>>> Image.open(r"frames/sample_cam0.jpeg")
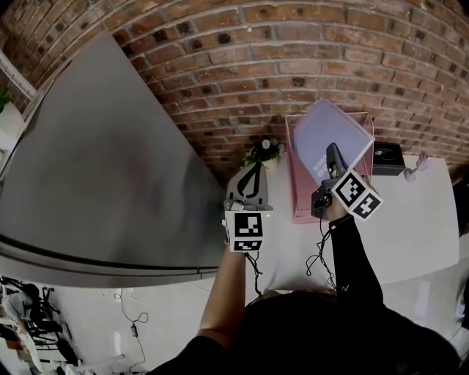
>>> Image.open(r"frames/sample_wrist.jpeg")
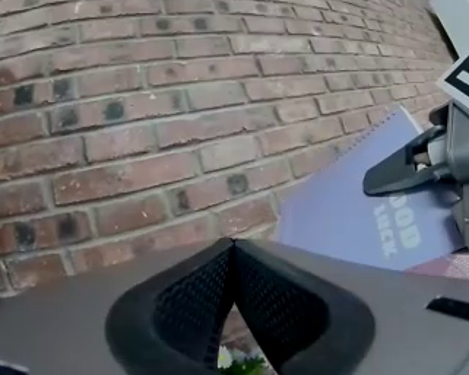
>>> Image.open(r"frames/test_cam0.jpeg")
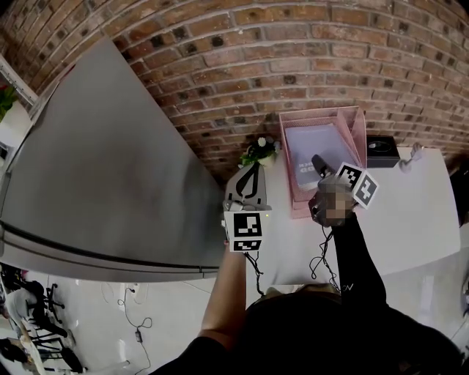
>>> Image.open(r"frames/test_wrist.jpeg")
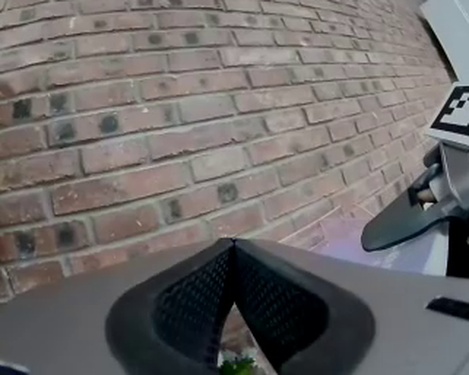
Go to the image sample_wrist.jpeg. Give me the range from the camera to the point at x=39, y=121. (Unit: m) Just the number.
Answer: 0.287
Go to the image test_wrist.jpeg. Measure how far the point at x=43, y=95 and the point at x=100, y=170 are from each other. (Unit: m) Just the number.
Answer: 0.183
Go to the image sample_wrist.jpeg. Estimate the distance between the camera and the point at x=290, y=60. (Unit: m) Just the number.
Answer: 0.461
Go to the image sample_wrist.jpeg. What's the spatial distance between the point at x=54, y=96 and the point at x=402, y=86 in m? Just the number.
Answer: 1.027
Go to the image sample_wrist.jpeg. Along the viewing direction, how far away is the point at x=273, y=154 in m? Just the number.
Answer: 0.432
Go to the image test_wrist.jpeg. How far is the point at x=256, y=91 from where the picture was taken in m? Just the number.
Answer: 0.464
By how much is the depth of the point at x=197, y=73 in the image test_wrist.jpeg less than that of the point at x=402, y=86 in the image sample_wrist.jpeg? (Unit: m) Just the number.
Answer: 0.224
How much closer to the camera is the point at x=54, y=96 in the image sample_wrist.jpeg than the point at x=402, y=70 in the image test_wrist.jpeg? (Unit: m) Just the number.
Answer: 0.456
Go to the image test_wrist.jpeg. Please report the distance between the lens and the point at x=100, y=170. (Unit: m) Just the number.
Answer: 0.347
